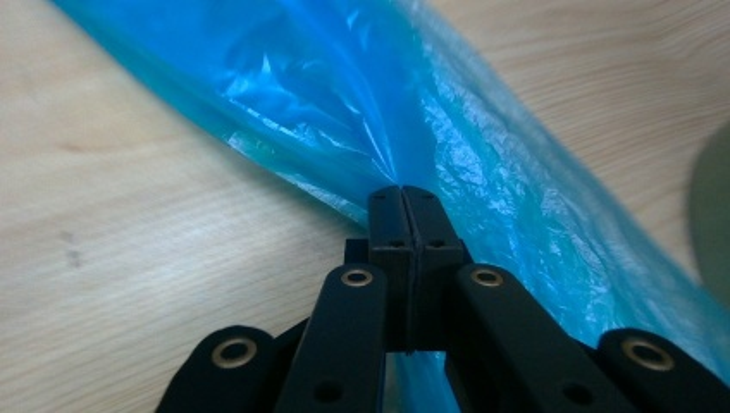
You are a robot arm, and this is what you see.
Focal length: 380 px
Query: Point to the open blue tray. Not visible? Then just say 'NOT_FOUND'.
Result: NOT_FOUND
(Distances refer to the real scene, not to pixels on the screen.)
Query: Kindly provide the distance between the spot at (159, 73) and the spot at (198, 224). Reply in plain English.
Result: It's about 52 millimetres.
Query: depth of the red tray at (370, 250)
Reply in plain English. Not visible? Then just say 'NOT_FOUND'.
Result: NOT_FOUND
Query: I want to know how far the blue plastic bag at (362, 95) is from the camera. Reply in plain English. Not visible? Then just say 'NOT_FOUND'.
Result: Approximately 128 millimetres.
